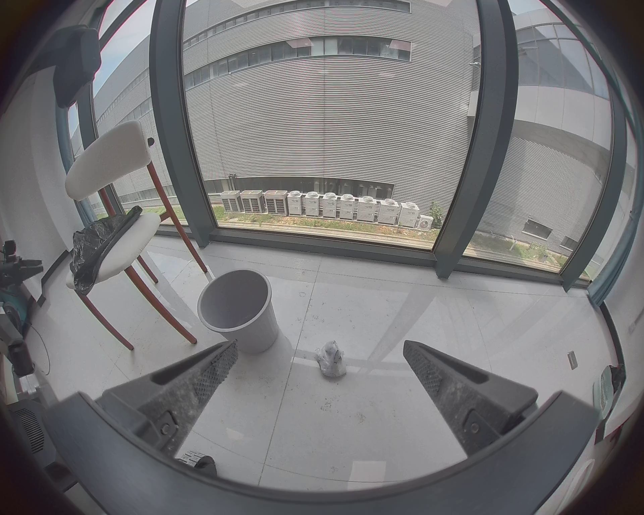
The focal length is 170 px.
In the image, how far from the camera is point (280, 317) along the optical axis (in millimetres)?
665

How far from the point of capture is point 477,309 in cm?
64.3

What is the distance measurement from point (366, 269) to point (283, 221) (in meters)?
0.52

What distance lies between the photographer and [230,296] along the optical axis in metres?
0.55

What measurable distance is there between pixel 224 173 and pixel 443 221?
1.16 meters

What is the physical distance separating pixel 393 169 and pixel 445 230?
38.1cm

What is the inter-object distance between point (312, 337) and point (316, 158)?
28.77 inches

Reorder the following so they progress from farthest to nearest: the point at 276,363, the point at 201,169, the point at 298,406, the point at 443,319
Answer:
the point at 201,169 → the point at 443,319 → the point at 276,363 → the point at 298,406

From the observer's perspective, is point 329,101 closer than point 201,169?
Yes

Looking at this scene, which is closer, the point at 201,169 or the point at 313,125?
the point at 313,125

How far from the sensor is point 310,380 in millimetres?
488

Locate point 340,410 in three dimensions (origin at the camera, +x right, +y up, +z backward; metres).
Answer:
(0.061, -0.451, -0.415)

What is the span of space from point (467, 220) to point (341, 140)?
611 millimetres

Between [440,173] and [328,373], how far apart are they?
2.938ft

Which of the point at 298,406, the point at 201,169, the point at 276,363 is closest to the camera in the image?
the point at 298,406

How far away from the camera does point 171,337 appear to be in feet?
1.81

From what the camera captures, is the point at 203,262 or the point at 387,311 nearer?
the point at 387,311

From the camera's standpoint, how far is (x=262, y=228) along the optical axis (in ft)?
3.33

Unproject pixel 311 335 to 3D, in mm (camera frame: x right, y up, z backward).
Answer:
(-33, -281, -609)

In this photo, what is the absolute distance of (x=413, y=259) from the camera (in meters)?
0.85

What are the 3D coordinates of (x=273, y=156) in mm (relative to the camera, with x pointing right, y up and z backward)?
(-216, 470, -722)

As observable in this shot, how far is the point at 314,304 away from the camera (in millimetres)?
713

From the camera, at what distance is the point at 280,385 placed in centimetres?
47.1
